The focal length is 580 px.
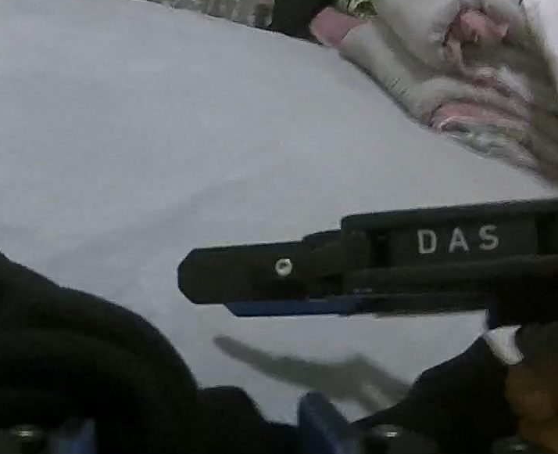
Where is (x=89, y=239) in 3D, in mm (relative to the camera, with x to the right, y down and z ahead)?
(-90, 6, 269)

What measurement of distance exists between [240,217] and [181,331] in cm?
13.4

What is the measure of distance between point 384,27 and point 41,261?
3.436 ft

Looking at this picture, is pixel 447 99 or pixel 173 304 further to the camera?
pixel 447 99

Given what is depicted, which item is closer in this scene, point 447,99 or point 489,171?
point 489,171

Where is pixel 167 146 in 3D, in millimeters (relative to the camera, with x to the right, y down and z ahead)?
(-81, -59, 420)

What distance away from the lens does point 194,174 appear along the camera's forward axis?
387 millimetres

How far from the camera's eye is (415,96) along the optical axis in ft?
3.10

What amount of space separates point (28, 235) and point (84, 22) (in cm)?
62.0

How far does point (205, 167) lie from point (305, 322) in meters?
0.17

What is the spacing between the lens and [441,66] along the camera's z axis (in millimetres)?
911

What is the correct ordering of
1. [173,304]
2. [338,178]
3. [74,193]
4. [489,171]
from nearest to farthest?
[173,304] < [74,193] < [338,178] < [489,171]

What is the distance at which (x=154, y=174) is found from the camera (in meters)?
0.36

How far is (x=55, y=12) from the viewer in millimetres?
790

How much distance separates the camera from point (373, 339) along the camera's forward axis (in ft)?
0.92

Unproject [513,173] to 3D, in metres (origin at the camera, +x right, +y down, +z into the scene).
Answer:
(0.358, -0.084, 0.840)

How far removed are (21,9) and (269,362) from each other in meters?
0.73

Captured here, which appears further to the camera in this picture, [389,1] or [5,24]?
[389,1]

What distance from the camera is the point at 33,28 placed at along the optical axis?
0.65 m

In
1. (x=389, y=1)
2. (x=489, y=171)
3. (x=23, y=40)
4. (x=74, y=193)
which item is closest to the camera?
(x=74, y=193)

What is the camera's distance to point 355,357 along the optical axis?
25.9 centimetres

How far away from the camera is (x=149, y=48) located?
0.73 m

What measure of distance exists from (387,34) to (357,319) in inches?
37.37
